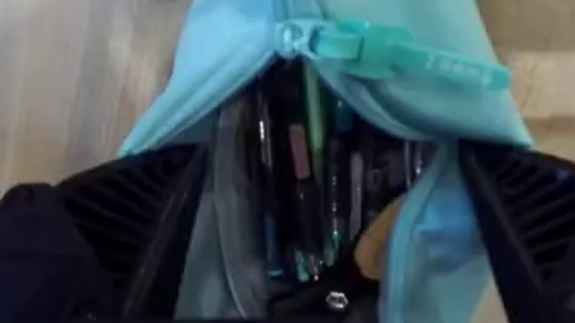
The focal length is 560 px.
### How far away does pixel (243, 169) sit from the point where this was shot? Measure in cm. A rough figure will do. Number only.
22

### At what distance from the camera does pixel (354, 43) appear? Measure in cm. A rough figure will do. Number only.
16

### Has pixel (37, 199) got more than 30 cm of space between it and the camera? Write 1 for yes and 0 for no.
0

### How do pixel (369, 91) and pixel (569, 36) compare, which is closer to the camera?
pixel (369, 91)

### Measure the straight-line distance from pixel (37, 265) to pixel (243, 169). Measure in cm. A rough figure will do. Number only.
8

### Can you estimate how far pixel (369, 91) is from pixel (37, 199)? Measure in cm. A rough figure will do. Number only.
10

### Let me know the depth of pixel (19, 277). Measure in cm. A rough figure will do. Number only.
15

### What depth does the camera see pixel (37, 265) at? Measure in cm. A rough figure will do. Number only.
15

